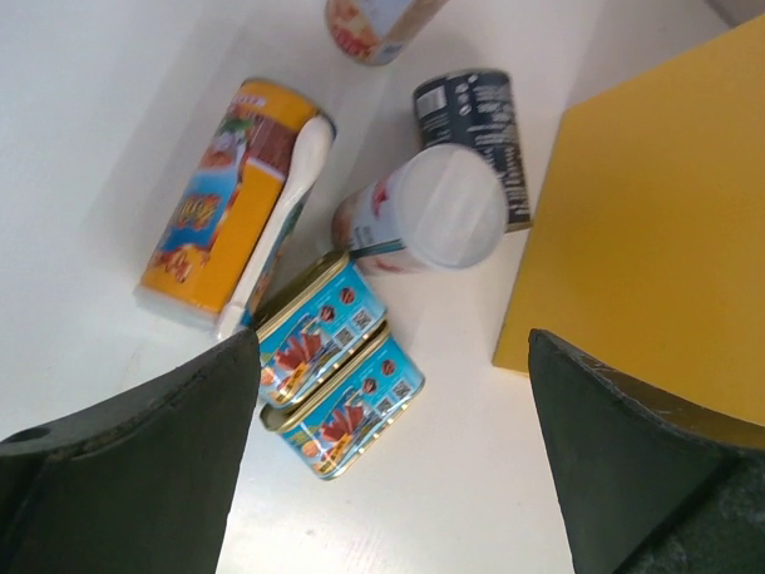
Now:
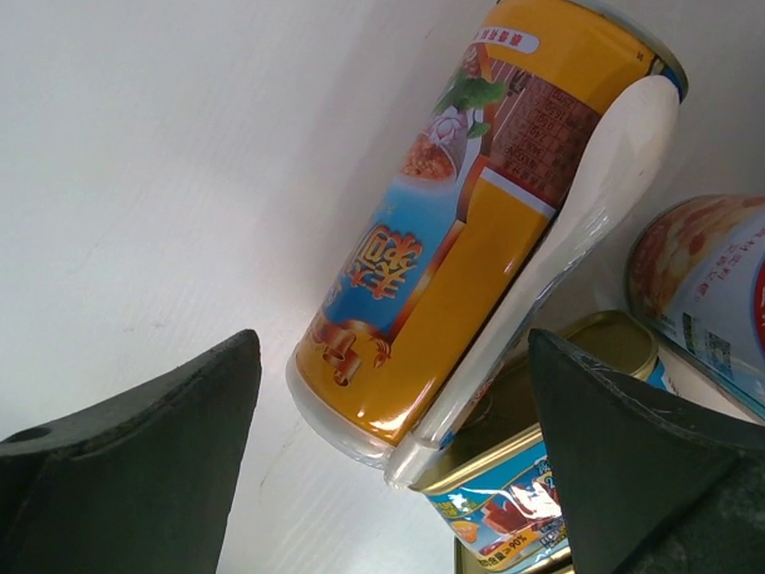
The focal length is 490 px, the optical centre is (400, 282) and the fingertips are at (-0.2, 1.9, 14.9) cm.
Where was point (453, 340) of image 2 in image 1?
[245, 245]
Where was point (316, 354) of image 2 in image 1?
[159, 272]
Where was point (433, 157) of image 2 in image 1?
[219, 156]
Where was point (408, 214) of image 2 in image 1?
[208, 185]
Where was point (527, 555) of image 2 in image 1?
[304, 382]
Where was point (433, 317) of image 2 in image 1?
[232, 234]
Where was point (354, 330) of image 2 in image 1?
[185, 249]
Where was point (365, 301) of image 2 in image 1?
[189, 234]
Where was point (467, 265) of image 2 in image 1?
[246, 204]
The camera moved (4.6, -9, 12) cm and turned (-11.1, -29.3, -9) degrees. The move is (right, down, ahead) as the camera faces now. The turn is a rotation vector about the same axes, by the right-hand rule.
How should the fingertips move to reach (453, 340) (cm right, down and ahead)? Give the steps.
Same point in image 1: (245, 245)
Lens distortion: small
With the camera's turn undone = (245, 245) rotated by (11.1, 29.3, 9) degrees = (516, 143)
Shift in y = 143 - 340 = -197 px
Pixels from centre = 143 - 282 = -139 px
Depth = (focal length × move down - pixels from centre × move ahead) / shift = (490 × (-9) - (-139) × 12) / (-197) = (-4410 - (-1668)) / (-197) = -2742 / (-197) = 13.9 cm
Right of the camera = (x - centre x) × depth / focal length = (453 - 400) × 13.9 / 490 = 1.5 cm
Down from the camera = (y - centre y) × depth / focal length = (340 - 282) × 13.9 / 490 = 1.6 cm
Offset = (right, down, depth) - fingertips = (1.5, 1.6, 13.9) - (-0.2, 1.9, 14.9) = (1.7, -0.3, -1.0) cm
Between the fingers? yes
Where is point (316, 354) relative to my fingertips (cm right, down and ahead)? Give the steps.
Same point in image 1: (159, 272)
Lens distortion: small
With the camera's turn undone = (159, 272) rotated by (11.1, 29.3, 9) degrees = (435, 164)
Shift in y = 164 - 354 = -190 px
Pixels from centre = 164 - 282 = -118 px
Depth = (focal length × move down - pixels from centre × move ahead) / shift = (490 × (-9) - (-118) × 12) / (-190) = (-4410 - (-1416)) / (-190) = -2994 / (-190) = 15.8 cm
Right of the camera = (x - centre x) × depth / focal length = (316 - 400) × 15.8 / 490 = -2.7 cm
Down from the camera = (y - centre y) × depth / focal length = (354 - 282) × 15.8 / 490 = 2.3 cm
Offset = (right, down, depth) - fingertips = (-2.7, 2.3, 15.8) - (-0.2, 1.9, 14.9) = (-2.5, 0.4, 0.9) cm
Between the fingers? maybe
